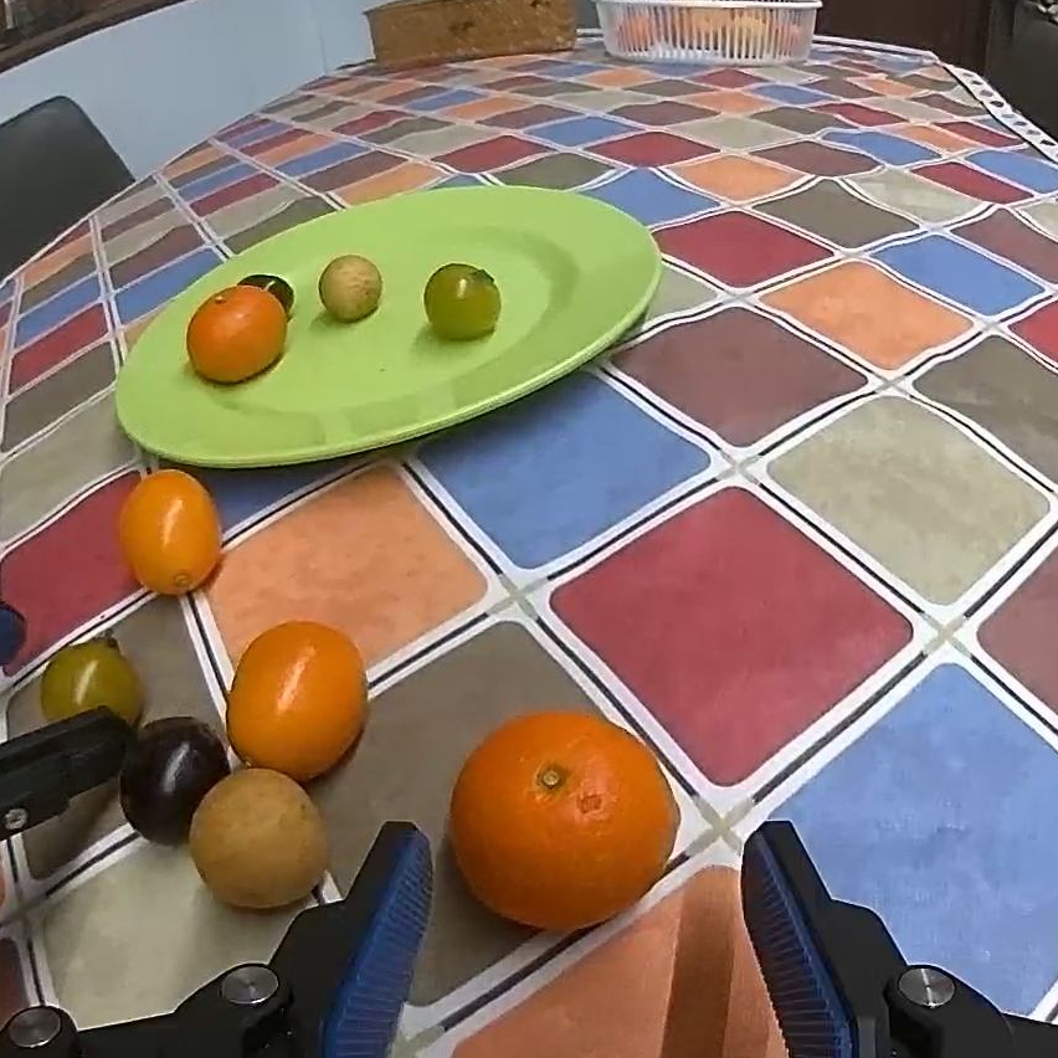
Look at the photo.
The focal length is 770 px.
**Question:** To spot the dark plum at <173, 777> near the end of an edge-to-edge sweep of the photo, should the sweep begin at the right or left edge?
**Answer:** right

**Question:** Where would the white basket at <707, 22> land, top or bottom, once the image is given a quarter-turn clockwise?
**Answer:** bottom

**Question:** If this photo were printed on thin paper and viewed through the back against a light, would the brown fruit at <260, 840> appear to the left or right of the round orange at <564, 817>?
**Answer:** right

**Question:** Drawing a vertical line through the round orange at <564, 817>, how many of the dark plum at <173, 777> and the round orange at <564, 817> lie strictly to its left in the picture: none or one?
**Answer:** one

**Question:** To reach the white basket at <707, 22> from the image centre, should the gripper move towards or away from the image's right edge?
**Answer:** towards

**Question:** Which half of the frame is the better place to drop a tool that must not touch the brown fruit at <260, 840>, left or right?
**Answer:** right

